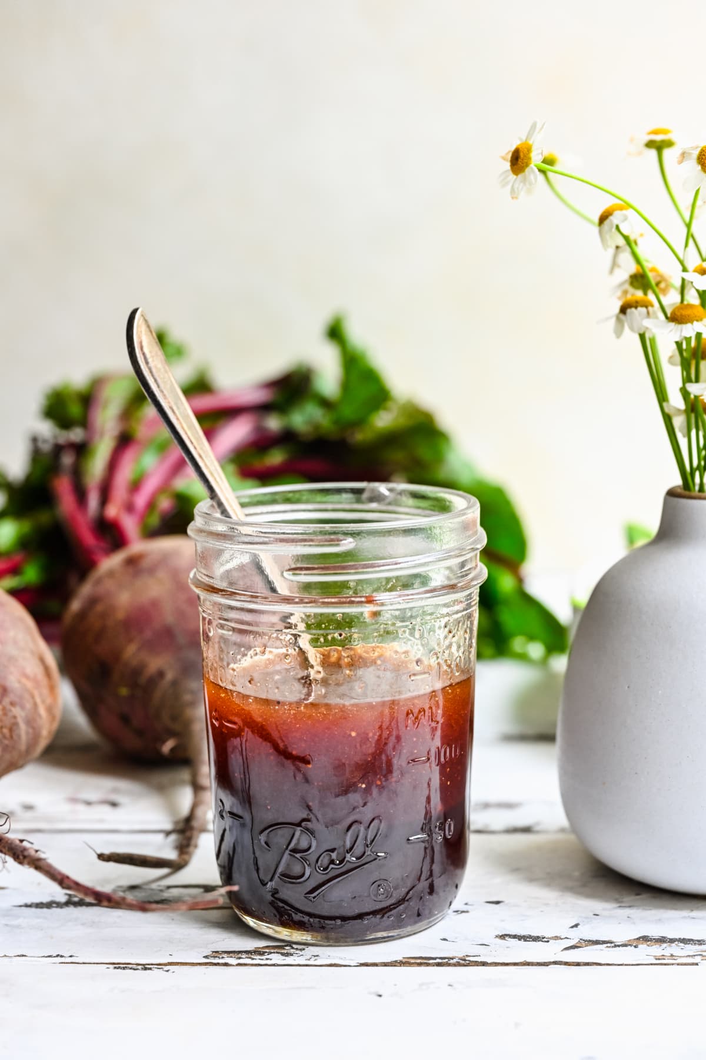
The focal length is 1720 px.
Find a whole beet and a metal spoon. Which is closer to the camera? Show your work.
Whole beet: pixel (144, 666), depth ≈ 49.6 cm
Metal spoon: pixel (190, 439), depth ≈ 37.1 cm
Comparison: 37.1 < 49.6
Answer: metal spoon
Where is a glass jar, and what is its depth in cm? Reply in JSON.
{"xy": [339, 703], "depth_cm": 36.1}
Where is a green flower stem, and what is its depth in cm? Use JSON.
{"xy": [667, 420], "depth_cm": 38.2}
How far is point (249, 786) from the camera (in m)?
0.371
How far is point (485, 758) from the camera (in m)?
0.500
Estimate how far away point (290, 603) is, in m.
0.364
